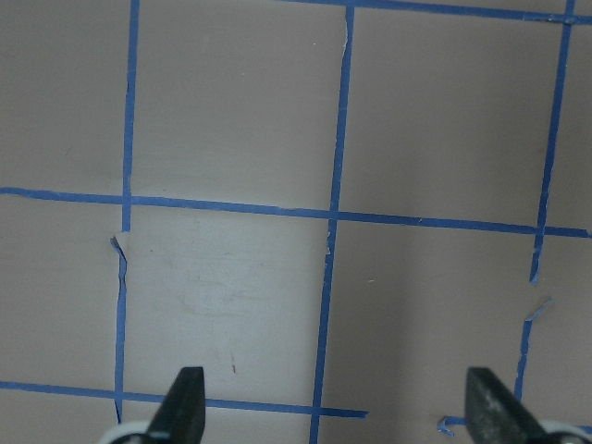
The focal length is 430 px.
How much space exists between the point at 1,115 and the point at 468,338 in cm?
60.4

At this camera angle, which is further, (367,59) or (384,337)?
(384,337)

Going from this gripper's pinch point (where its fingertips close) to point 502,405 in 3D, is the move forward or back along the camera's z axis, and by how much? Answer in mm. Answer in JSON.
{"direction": "back", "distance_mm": 42}

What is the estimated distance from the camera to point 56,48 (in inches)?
18.94

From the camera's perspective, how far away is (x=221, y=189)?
1.625ft

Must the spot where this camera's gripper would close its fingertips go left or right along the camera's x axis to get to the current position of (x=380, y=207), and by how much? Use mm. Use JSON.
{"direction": "right", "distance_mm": 82}

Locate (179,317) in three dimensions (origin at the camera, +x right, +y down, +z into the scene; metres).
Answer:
(-0.143, 0.115, 0.511)

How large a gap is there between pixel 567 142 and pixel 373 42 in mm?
250

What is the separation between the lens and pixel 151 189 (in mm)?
496

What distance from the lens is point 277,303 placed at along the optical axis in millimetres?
508

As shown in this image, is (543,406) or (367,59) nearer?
(367,59)

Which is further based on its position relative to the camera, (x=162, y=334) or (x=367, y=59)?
(x=162, y=334)

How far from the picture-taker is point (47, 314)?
51.1cm

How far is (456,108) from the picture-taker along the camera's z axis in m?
0.485

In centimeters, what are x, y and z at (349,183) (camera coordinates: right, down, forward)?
(5.7, -4.3, 49.3)

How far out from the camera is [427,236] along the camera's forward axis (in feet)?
1.639

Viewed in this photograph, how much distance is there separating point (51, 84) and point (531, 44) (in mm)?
544

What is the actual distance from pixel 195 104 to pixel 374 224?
24.6cm

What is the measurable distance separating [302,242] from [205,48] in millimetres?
246

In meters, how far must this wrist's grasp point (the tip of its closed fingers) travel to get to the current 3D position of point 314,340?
0.362

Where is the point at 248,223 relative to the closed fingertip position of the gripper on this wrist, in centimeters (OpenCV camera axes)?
(-7.2, -5.6, 33.8)

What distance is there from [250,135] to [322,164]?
0.291 ft

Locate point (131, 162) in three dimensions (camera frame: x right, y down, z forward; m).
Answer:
(-0.194, -0.068, 0.493)

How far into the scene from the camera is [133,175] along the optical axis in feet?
1.623

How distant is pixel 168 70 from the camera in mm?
483
